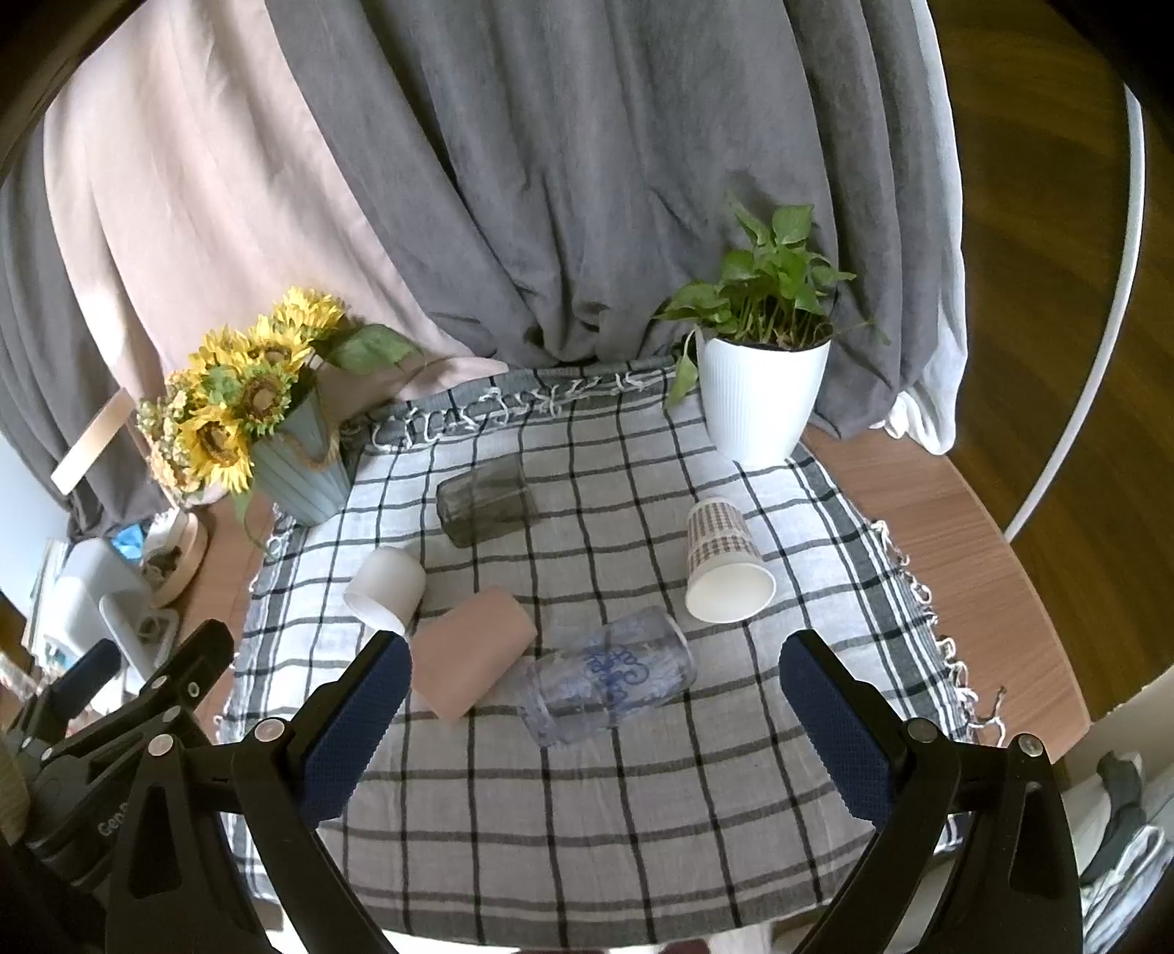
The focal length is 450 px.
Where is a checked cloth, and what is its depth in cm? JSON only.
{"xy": [587, 793], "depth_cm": 28.3}
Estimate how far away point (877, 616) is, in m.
0.339
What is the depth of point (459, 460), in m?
0.560
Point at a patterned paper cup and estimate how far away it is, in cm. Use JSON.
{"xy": [723, 561], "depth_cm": 33.1}
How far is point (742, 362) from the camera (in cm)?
38.4
